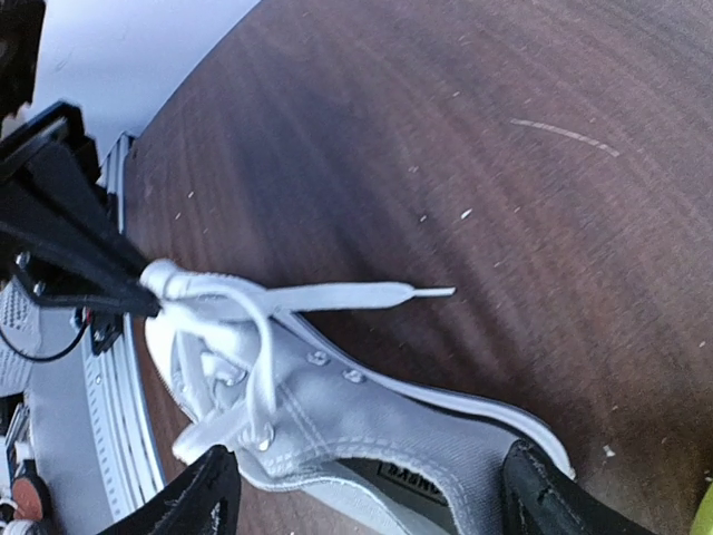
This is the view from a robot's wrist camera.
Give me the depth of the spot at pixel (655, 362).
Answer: 11.2 centimeters.
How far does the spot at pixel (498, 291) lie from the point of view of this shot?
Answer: 15.3 centimeters.
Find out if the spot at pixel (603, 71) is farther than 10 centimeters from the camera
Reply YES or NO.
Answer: YES.
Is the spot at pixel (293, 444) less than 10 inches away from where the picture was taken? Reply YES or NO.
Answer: YES.
